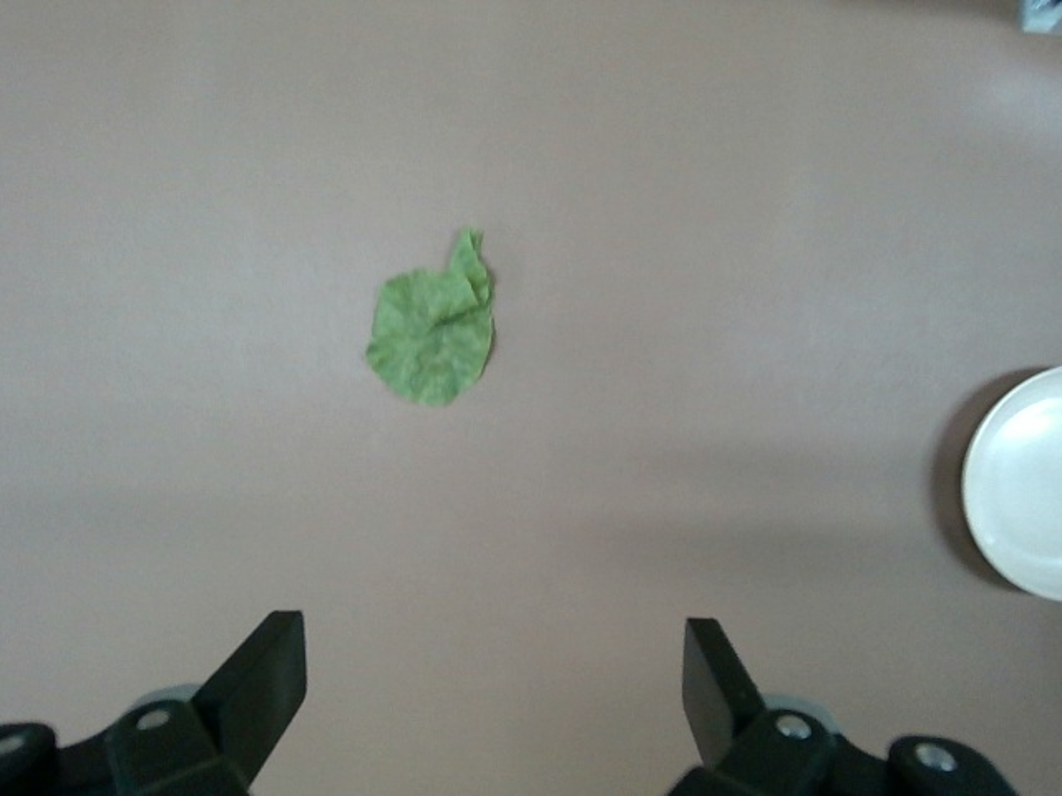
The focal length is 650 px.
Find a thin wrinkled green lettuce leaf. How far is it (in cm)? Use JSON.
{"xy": [433, 324], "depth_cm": 53.4}
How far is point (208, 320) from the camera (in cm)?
54.5
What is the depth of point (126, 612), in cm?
55.8
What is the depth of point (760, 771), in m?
0.09
